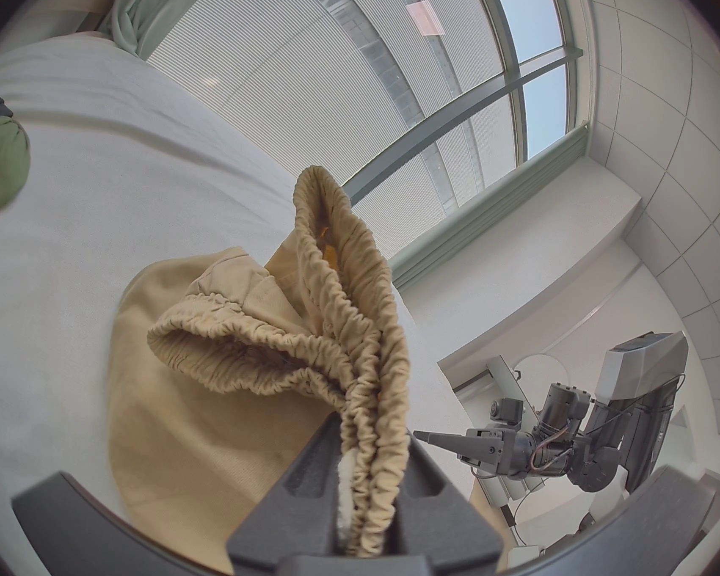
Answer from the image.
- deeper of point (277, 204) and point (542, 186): point (542, 186)
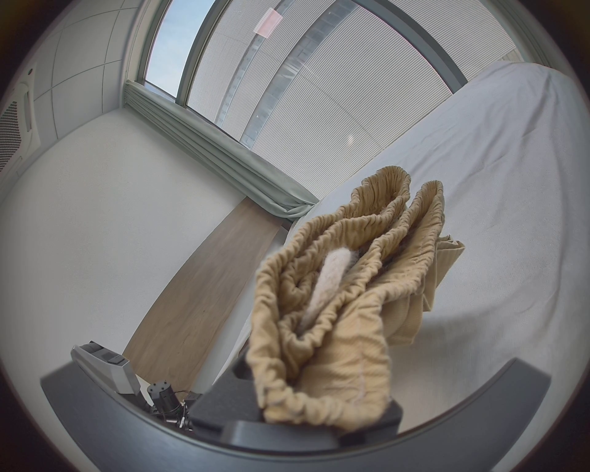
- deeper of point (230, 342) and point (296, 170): point (296, 170)
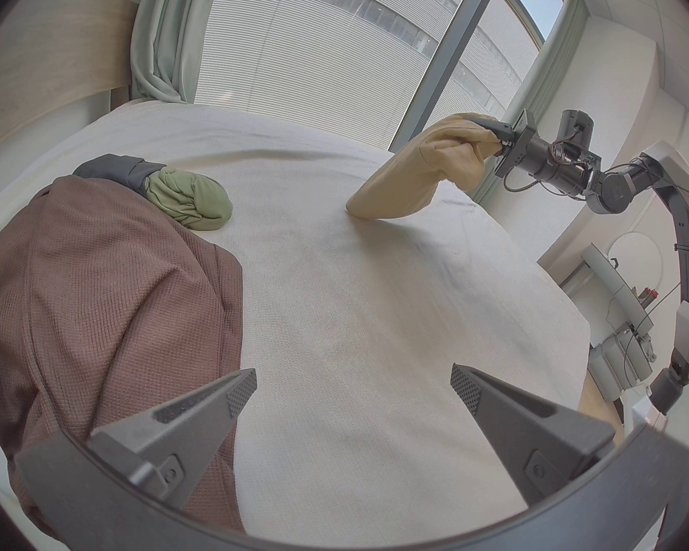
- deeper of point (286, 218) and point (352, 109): point (352, 109)
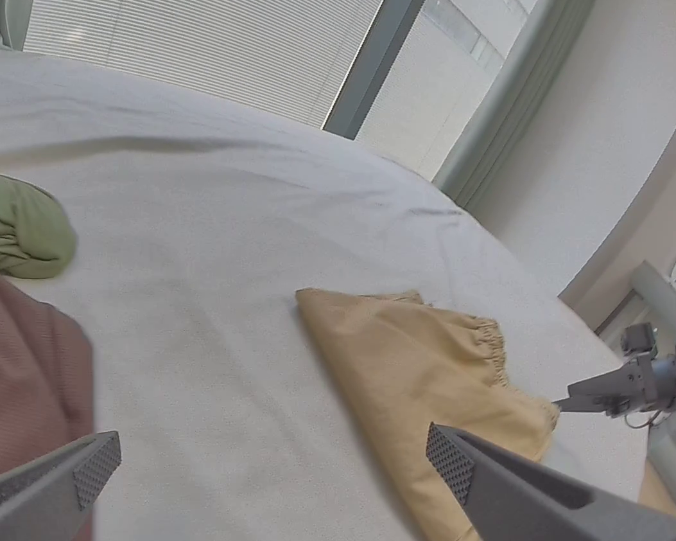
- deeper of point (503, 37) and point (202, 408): point (503, 37)
